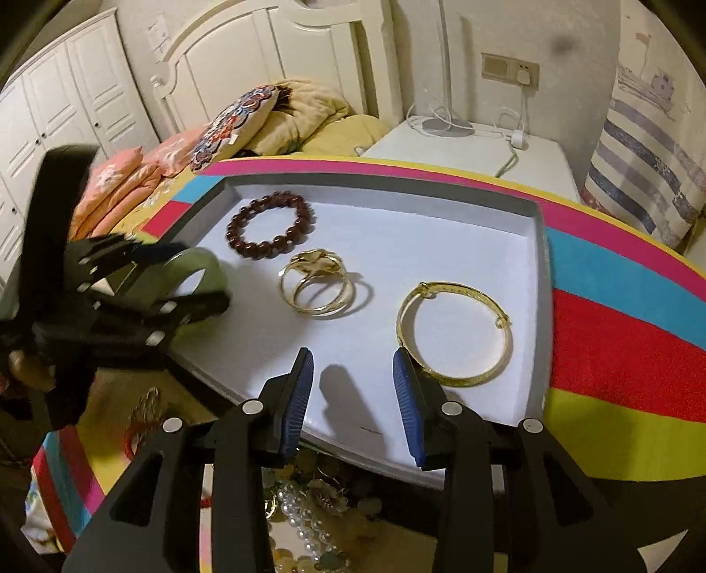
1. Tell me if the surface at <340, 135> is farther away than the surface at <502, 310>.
yep
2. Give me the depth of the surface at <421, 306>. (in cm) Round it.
approximately 15 cm
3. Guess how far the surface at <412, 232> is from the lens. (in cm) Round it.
approximately 19 cm
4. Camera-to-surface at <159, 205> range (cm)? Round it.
approximately 75 cm
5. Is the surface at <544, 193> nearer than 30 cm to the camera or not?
yep
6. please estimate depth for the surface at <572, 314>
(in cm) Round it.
approximately 13 cm
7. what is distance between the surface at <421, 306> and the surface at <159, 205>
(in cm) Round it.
approximately 100 cm
